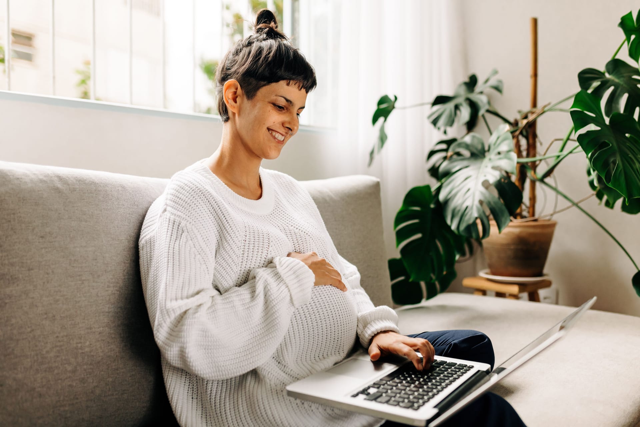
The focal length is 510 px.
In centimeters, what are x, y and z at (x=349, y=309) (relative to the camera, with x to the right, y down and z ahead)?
(6, 20, 105)

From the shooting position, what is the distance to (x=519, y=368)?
1.22m

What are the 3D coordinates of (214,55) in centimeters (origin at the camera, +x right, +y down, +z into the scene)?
(-38, -57, 183)

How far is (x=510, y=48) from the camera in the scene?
255 cm

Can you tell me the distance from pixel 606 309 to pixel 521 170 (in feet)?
2.69

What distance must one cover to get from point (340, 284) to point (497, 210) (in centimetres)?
87

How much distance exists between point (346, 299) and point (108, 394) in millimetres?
478

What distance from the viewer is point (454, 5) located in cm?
261

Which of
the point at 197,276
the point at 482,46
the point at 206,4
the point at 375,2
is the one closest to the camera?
the point at 197,276

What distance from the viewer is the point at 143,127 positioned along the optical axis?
1.47 meters

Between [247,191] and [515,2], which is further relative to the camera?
[515,2]

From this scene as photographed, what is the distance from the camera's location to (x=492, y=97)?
8.58ft

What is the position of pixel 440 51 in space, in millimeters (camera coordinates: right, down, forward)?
(602, -810, 2531)

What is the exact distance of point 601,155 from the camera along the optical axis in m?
1.44

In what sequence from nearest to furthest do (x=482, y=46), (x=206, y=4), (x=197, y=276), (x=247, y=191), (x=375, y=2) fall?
(x=197, y=276) < (x=247, y=191) < (x=206, y=4) < (x=375, y=2) < (x=482, y=46)

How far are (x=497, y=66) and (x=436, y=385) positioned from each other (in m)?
2.18

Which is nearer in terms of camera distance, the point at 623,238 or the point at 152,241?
the point at 152,241

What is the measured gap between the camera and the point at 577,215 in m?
2.37

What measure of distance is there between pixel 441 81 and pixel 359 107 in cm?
56

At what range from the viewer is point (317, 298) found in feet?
3.27

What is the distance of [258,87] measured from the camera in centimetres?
103

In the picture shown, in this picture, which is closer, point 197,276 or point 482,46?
point 197,276

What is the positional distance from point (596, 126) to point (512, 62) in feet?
3.54
